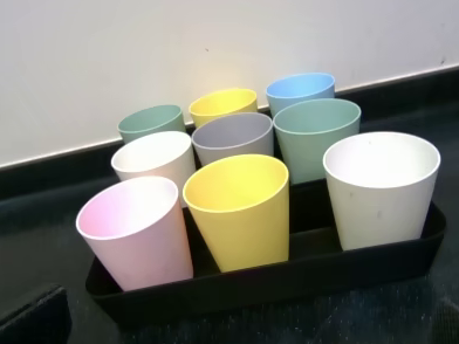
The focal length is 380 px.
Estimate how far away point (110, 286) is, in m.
0.30
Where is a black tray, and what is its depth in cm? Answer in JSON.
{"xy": [273, 284], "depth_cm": 27.2}
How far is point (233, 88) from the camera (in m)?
0.50
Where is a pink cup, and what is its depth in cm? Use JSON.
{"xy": [138, 232], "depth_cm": 24.6}
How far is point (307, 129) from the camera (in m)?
0.40
